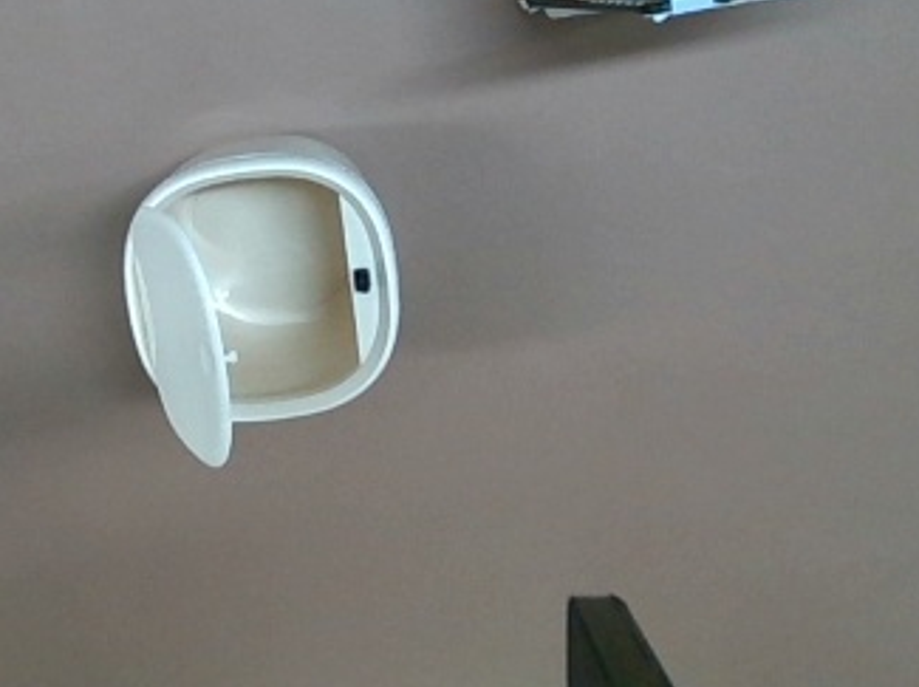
What is the Euclidean distance from the gripper fingertips to the lid at x=171, y=275? Roughly is fine. Answer in a sentence.
Answer:
The lid at x=171, y=275 is 15 inches away.
